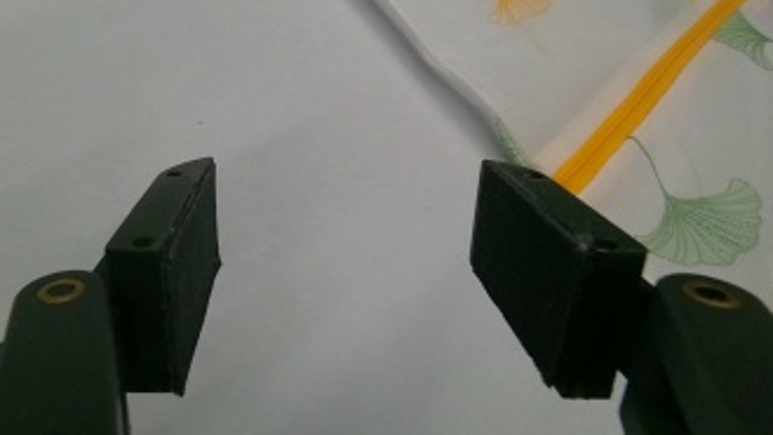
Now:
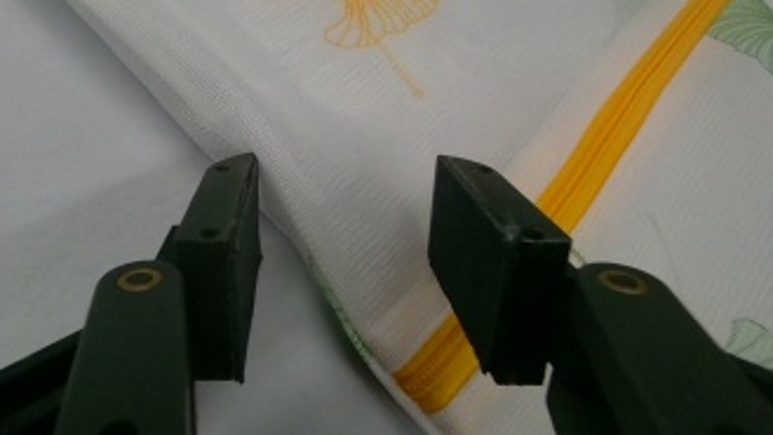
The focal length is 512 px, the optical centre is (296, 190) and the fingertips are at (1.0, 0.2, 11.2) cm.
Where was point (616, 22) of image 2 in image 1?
[654, 26]
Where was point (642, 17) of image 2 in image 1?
[670, 25]
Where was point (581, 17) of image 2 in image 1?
[633, 21]
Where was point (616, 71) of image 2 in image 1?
[656, 54]
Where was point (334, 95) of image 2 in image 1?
[495, 49]
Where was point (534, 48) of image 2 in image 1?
[606, 35]
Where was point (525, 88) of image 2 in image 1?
[601, 57]
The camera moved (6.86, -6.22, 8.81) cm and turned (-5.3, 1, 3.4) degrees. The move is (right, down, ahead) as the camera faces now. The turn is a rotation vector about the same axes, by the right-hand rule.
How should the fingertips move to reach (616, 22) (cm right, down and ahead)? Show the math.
In image 1: (654, 26)
Lens distortion: small
Corrected for the turn = (654, 26) rotated by (5.3, -1, -3.4) degrees = (642, -47)
Parallax in y = -47 − 22 = -69 px
Pixels from centre = -47 − 190 = -237 px
Depth = (focal length × move down − pixels from centre × move ahead) ÷ parallax = (512 × (-6.22) − (-237) × 8.81) ÷ (-69) = (-3184.64 − (-2087.97)) ÷ (-69) = -1096.67 ÷ (-69) = 15.9 cm
Right of the camera ≈ 10.1 cm
Down from the camera ≈ -5.3 cm
From the fingertips = (right, down, depth) − fingertips = (10.1, -5.3, 15.9) − (1.0, 0.2, 11.2) = (9.1, -5.5, 4.7) cm
Would closing now pinch that exact spot? no
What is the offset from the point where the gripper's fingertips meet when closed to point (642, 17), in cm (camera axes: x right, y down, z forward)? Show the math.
In image 1: (670, 25)
Lens distortion: small
Corrected for the turn = (670, 25) rotated by (5.3, -1, -3.4) degrees = (658, -49)
Parallax in y = -49 − 17 = -66 px
Pixels from centre = -49 − 190 = -239 px
Depth = (focal length × move down − pixels from centre × move ahead) ÷ parallax = (512 × (-6.22) − (-239) × 8.81) ÷ (-66) = (-3184.64 − (-2105.59)) ÷ (-66) = -1079.05 ÷ (-66) = 16.3 cm
Right of the camera ≈ 11.2 cm
Down from the camera ≈ -5.5 cm
From the fingertips = (right, down, depth) − fingertips = (11.2, -5.5, 16.3) − (1.0, 0.2, 11.2) = (10.2, -5.7, 5.1) cm
Would closing now pinch that exact spot? no
